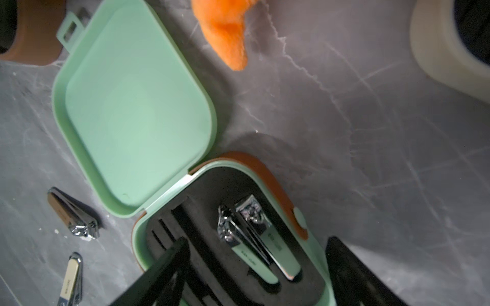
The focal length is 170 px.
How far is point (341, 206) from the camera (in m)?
0.102
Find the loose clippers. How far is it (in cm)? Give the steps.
Position in the image: (71, 215)
Opposite edges: (48, 192), (96, 238)
Apparent span = sqrt((96 - 48)^2 + (238 - 192)^2) = 66 px
Physical span ≈ 5.9 cm
Distance = focal length * physical span / apparent span = 170 * 5.9 / 66 = 15.2 cm
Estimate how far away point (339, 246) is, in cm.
8.5
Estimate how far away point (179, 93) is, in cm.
10.9
